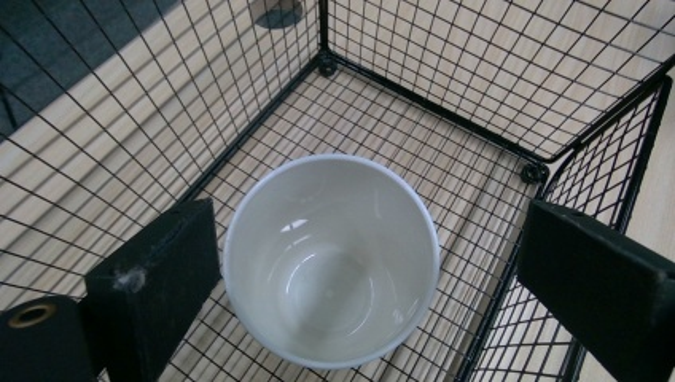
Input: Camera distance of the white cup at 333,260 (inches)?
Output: 8.7
